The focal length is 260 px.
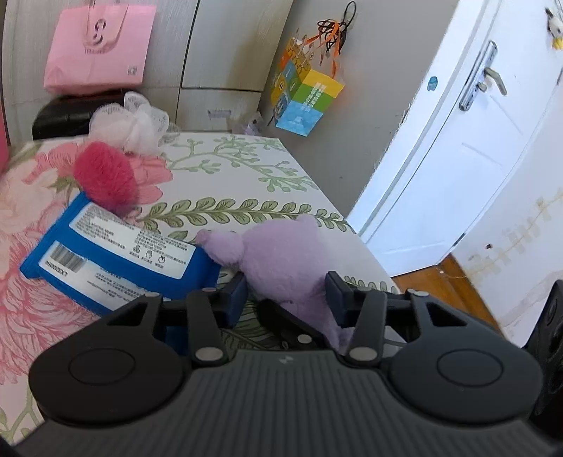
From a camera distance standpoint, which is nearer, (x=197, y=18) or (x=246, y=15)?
(x=197, y=18)

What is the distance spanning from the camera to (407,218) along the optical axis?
2.621 feet

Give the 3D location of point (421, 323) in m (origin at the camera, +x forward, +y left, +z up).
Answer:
(0.070, -0.044, -0.034)

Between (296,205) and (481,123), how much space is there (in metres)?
0.712

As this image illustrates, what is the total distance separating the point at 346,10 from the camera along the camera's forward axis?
1.879 feet

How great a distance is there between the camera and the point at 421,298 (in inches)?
3.55

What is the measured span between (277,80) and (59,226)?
2.520 feet

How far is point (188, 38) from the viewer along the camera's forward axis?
2.245 feet

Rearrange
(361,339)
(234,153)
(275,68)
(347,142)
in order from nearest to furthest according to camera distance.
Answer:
1. (361,339)
2. (234,153)
3. (347,142)
4. (275,68)

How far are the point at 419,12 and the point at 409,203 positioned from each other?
0.544 meters

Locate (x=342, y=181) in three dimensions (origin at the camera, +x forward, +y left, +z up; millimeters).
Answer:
(677, -154, 91)

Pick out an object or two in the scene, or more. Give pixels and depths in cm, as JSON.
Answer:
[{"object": "red pompom", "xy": [106, 178], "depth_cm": 15.8}]

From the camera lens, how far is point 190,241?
188 millimetres

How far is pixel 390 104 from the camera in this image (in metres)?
0.515

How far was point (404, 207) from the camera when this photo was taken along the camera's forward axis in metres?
0.741

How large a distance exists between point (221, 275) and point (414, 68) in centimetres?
55.2

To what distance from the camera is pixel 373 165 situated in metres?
0.584

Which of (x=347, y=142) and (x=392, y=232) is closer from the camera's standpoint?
(x=347, y=142)
